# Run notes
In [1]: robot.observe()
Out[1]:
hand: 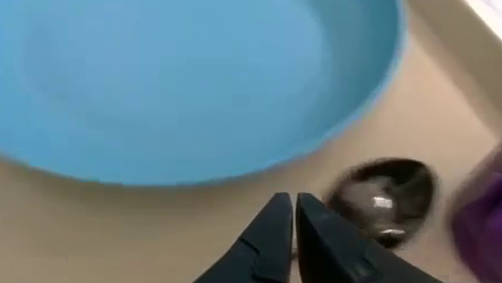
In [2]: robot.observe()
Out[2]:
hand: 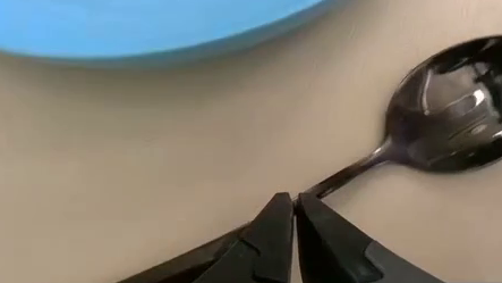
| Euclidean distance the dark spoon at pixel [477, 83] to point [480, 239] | 0.052 m |
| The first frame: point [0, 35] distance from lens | 0.218 m |
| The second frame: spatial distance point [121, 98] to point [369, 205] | 0.102 m |
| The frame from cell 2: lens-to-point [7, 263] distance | 0.130 m |
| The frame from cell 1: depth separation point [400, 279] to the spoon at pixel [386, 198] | 0.107 m |
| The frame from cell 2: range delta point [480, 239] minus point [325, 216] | 0.024 m |
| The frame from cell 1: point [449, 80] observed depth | 0.229 m |
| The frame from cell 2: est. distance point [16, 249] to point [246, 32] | 0.109 m |
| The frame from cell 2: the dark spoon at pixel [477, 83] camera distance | 0.122 m |
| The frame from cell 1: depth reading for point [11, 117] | 0.181 m |
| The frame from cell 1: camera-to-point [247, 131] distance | 0.195 m |
